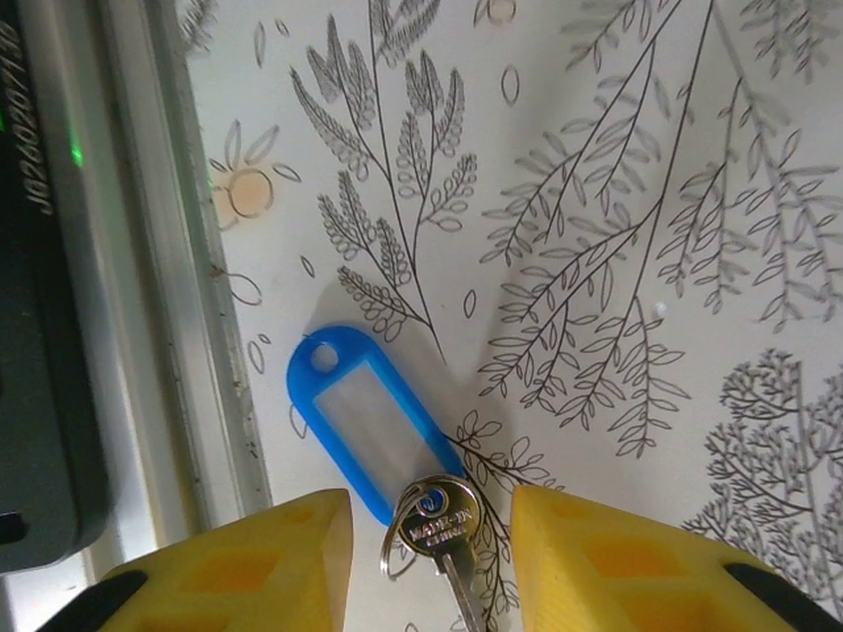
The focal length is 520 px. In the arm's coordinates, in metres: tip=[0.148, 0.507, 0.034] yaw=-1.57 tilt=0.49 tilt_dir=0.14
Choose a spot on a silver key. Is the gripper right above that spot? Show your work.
Silver key: pixel (441, 520)
Spot straight below the gripper: (436, 488)
Offset right in the picture ≈ 0.001 m
Offset up in the picture ≈ -0.007 m
Picture right, in the arm's axes = (cos(yaw), sin(yaw)) = (cos(-1.57), sin(-1.57)) = (0.001, -1.000)
Picture up, in the arm's axes = (-sin(yaw), cos(yaw)) = (1.000, 0.001)
Move = offset right × picture right + offset up × picture up = 0.001 × (0.001, -1.000) + (-0.007) × (1.000, 0.001) = (-0.007, -0.001) m
Target = tip + move = (0.148, 0.507) + (-0.007, -0.001) = (0.141, 0.506) m
Distance to move = √((-0.007)² + (-0.001)²) = 0.007 m
Lined up (within 0.02 m)? 0.007 < 0.02, so yes
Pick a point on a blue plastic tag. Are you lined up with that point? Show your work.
Blue plastic tag: pixel (374, 416)
Spot straight below the gripper: (436, 488)
Offset right in the picture ≈ -0.013 m
Offset up in the picture ≈ 0.015 m
Picture right, in the arm's axes = (cos(yaw), sin(yaw)) = (cos(-1.57), sin(-1.57)) = (0.001, -1.000)
Picture up, in the arm's axes = (-sin(yaw), cos(yaw)) = (1.000, 0.001)
Move = offset right × picture right + offset up × picture up = -0.013 × (0.001, -1.000) + 0.015 × (1.000, 0.001) = (0.015, 0.013) m
Target = tip + move = (0.148, 0.507) + (0.015, 0.013) = (0.163, 0.520) m
Distance to move = √(0.015² + 0.013²) = 0.01985 m
Lined up (within 0.02 m)? 0.01985 < 0.02, so yes
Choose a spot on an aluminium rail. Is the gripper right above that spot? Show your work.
Aluminium rail: pixel (170, 263)
Spot straight below the gripper: (436, 488)
Offset right in the picture ≈ -0.060 m
Offset up in the picture ≈ 0.049 m
Picture right, in the arm's axes = (cos(yaw), sin(yaw)) = (cos(-1.57), sin(-1.57)) = (0.001, -1.000)
Picture up, in the arm's axes = (-sin(yaw), cos(yaw)) = (1.000, 0.001)
Move = offset right × picture right + offset up × picture up = -0.060 × (0.001, -1.000) + 0.049 × (1.000, 0.001) = (0.049, 0.060) m
Target = tip + move = (0.148, 0.507) + (0.049, 0.060) = (0.197, 0.567) m
Distance to move = √(0.049² + 0.060²) = 0.077 m
Lined up (within 0.02 m)? 0.077 ≥ 0.02, so no
